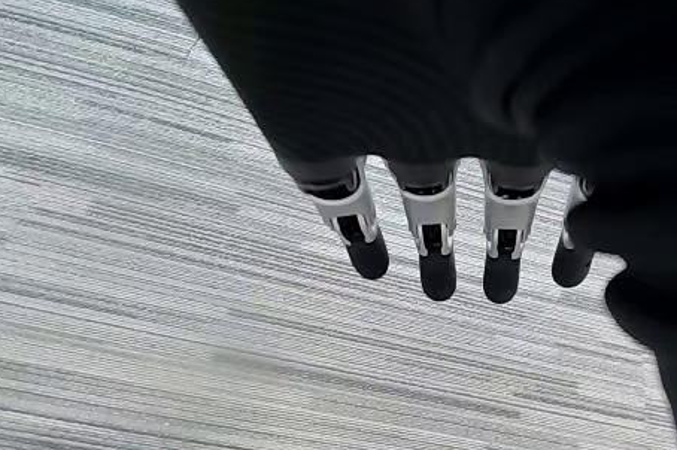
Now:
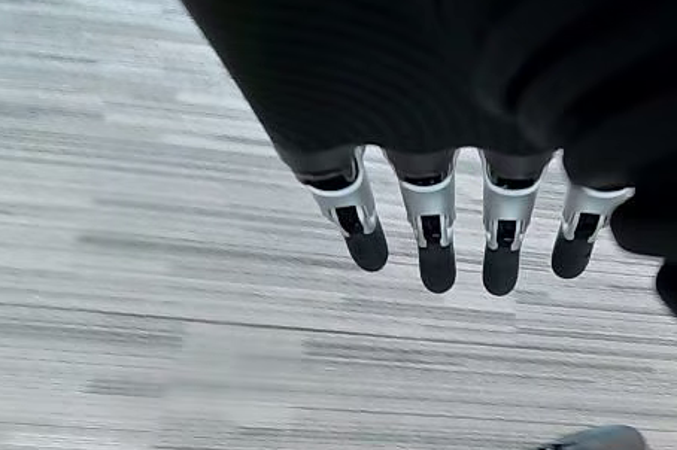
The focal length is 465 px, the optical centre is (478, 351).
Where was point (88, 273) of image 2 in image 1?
[227, 401]
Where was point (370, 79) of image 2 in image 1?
on the gripper
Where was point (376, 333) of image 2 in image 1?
out of view
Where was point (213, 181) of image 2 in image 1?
[357, 301]
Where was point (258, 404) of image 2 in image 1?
out of view
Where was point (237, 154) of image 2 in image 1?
hidden
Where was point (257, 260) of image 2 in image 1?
[401, 397]
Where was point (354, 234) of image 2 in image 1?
on the gripper
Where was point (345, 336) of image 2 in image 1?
out of view
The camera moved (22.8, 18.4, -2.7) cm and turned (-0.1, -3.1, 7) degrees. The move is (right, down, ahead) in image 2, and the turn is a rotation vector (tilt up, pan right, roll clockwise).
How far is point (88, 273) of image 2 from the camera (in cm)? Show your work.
Match in image 1: (227, 401)
Lens distortion: small
With the camera's turn undone = (227, 401) rotated by (0.1, 3.1, -7) degrees = (266, 427)
Shift in x = 266 − 88 = 178 px
Pixels from centre = 266 − 478 = -212 px
Depth = (focal length × move right − pixels from centre × move ahead) / shift = (465 × 22.8 − (-212) × (-2.7)) / 178 = (10602 − 572.4) / 178 = 10029.6 / 178 = 56.3 cm
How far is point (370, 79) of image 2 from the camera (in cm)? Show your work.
Match in image 1: it moves with the camera, so can't triangulate
Depth by eye ≈ 7.0 cm
